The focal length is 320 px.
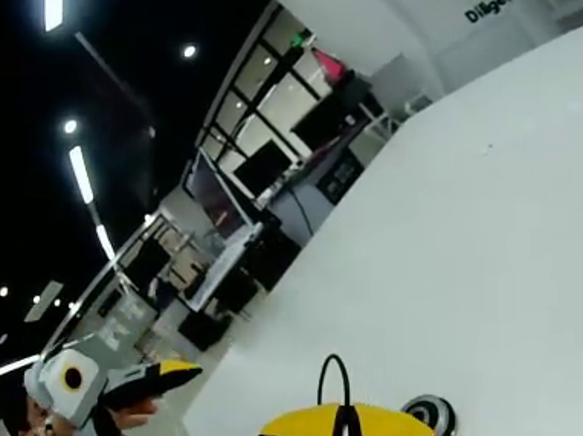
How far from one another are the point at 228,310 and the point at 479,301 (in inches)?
146.08

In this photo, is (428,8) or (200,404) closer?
(200,404)

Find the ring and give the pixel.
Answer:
(330,384)

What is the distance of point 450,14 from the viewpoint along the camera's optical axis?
68.82 inches

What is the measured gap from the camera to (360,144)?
2.414 metres

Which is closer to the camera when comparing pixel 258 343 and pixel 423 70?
pixel 258 343

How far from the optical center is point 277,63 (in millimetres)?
3624

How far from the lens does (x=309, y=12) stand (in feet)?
7.220

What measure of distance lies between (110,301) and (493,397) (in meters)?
5.771

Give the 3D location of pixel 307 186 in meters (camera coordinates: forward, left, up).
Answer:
(2.280, -0.110, 0.221)

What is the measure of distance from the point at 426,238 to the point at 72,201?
13.786ft

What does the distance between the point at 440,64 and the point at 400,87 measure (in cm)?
125.2

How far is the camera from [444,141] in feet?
2.012

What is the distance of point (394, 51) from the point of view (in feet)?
6.763

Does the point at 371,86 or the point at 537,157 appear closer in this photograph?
the point at 537,157

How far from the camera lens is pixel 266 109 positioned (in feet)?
13.722

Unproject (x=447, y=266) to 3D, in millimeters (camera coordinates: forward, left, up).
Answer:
(301, -160, -48)

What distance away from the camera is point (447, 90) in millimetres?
1061
